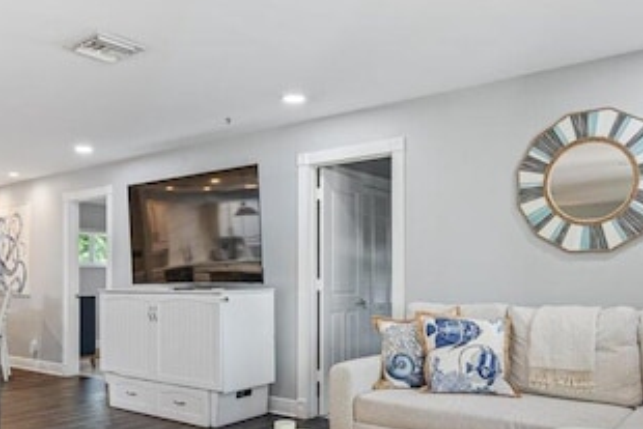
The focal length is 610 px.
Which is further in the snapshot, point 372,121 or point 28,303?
point 28,303

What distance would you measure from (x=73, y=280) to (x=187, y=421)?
3078 mm

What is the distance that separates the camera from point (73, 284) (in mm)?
6734

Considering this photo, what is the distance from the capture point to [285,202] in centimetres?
485

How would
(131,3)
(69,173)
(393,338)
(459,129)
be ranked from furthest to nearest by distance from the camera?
(69,173), (459,129), (393,338), (131,3)

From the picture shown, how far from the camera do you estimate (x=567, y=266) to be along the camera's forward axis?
140 inches

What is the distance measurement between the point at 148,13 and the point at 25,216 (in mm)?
5273

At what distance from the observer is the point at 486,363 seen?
10.3 feet

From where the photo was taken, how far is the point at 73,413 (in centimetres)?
467

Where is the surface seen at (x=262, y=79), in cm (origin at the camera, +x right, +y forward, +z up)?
(-37, 385, 80)

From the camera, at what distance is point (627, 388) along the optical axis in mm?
2943

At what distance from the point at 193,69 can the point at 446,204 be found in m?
1.78

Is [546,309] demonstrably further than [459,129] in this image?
No

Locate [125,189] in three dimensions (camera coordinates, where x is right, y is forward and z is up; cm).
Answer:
(-200, 618, 23)

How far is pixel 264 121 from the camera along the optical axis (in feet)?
15.7

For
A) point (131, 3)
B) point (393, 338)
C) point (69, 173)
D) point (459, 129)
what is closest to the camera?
point (131, 3)

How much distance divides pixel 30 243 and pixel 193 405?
3.98m

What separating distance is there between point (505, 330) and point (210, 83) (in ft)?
7.57

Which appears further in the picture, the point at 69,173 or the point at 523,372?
the point at 69,173

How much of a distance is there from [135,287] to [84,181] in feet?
5.50

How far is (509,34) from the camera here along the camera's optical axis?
3.23 meters

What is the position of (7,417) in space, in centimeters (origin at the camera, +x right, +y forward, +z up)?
(-247, 449, -159)

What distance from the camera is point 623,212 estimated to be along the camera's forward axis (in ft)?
11.2
